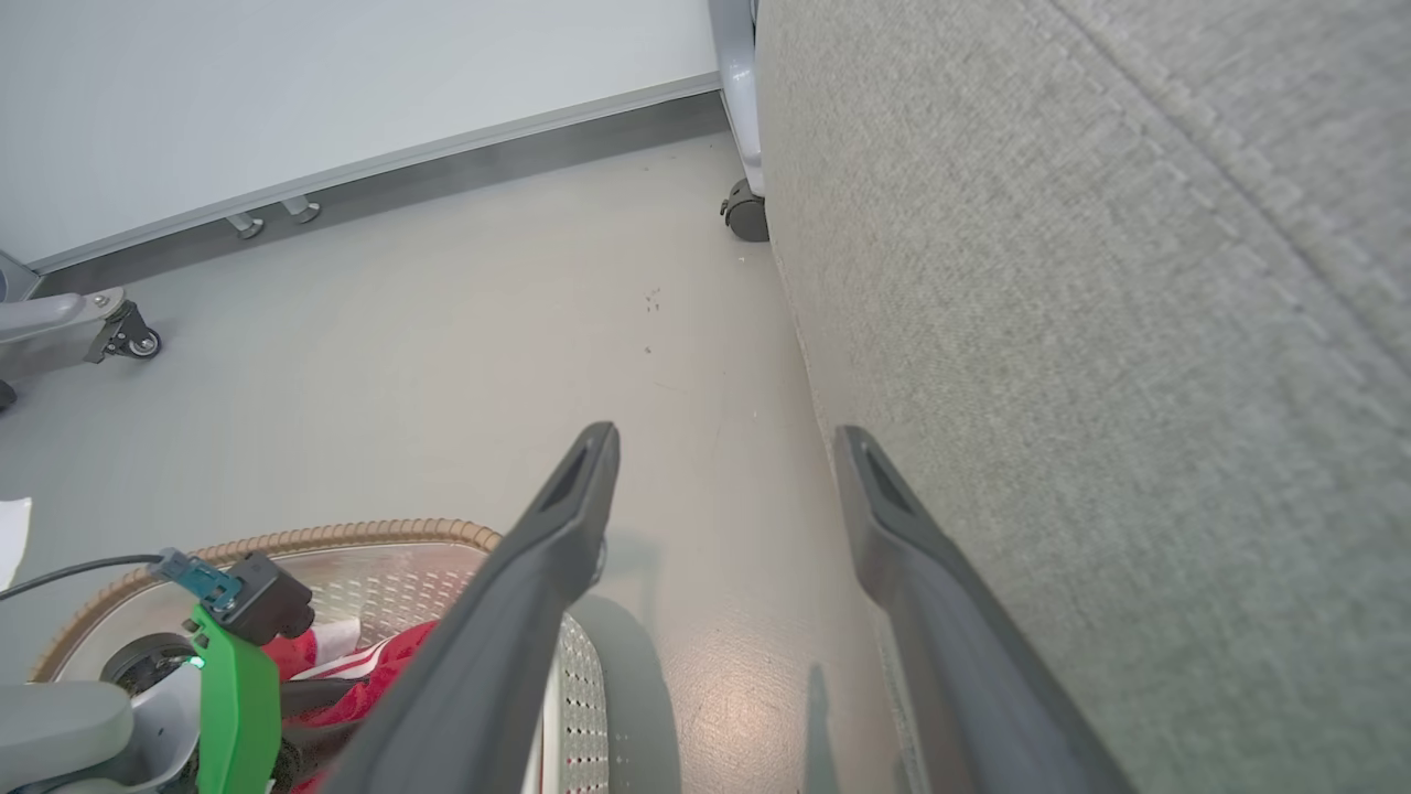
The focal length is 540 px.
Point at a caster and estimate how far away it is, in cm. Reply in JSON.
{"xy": [749, 215], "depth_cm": 53.1}
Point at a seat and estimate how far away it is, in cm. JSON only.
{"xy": [1102, 332], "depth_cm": 9.1}
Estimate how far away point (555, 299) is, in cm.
55.6
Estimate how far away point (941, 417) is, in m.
0.13
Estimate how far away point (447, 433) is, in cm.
49.2
